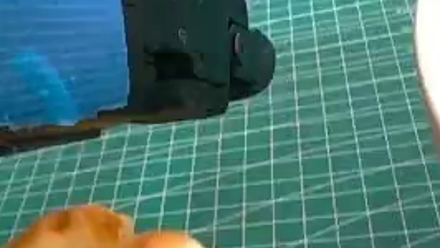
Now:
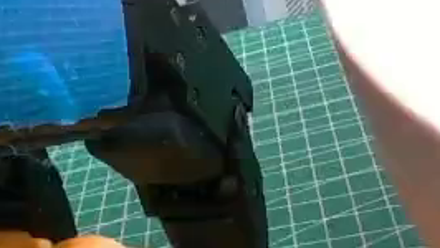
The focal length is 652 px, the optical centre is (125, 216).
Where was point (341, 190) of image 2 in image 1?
[387, 182]
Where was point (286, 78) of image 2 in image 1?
[335, 49]
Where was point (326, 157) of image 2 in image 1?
[373, 144]
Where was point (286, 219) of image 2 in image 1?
[329, 208]
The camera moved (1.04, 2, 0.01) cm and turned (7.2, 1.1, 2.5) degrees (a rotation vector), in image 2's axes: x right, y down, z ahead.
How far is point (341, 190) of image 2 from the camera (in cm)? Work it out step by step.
Match in image 1: (387, 182)
Lens distortion: small
Corrected for the turn = (387, 182) rotated by (-7.2, -1.1, -2.5) degrees = (373, 253)
Disparity in y = 253 − 190 = 63 px
Pixels from centre = 253 − 216 = 37 px
Depth = (focal length × move down − pixels from centre × move ahead) / disparity = (652 × 2 − 37 × 0.01) / 63 = (1304 − 0.37) / 63 = 1303.63 / 63 = 20.7 cm
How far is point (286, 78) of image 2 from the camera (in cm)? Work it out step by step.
Match in image 1: (335, 49)
Lens distortion: small
Corrected for the turn = (335, 49) rotated by (-7.2, -1.1, -2.5) degrees = (311, 126)
Disparity in y = 126 − 78 = 48 px
Pixels from centre = 126 − 216 = -90 px
Depth = (focal length × move down − pixels from centre × move ahead) / disparity = (652 × 2 − (-90) × 0.01) / 48 = (1304 − (-0.9)) / 48 = 1304.9 / 48 = 27.2 cm
